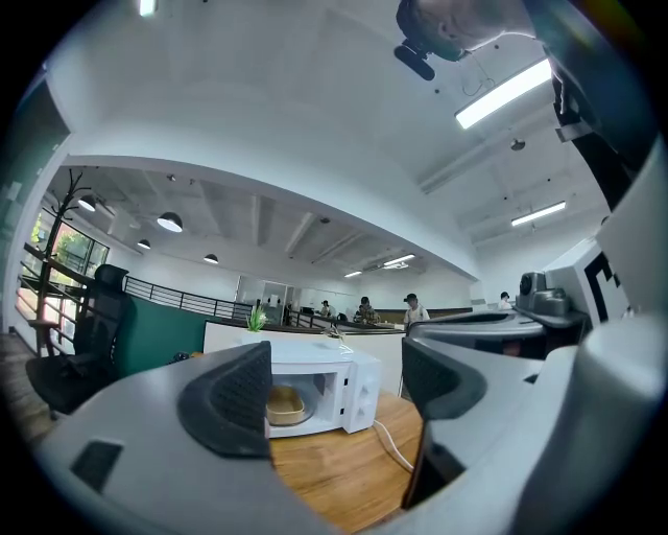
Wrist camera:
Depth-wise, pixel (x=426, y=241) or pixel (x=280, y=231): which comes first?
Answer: pixel (x=426, y=241)
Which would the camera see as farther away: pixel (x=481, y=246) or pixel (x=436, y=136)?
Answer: pixel (x=481, y=246)
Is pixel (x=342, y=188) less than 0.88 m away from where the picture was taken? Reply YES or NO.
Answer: NO
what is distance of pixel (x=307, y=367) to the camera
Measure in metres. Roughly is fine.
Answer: 0.4 m
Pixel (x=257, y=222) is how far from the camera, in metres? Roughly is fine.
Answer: 4.4 m
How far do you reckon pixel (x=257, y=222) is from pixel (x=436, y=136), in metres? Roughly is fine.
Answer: 4.8 m
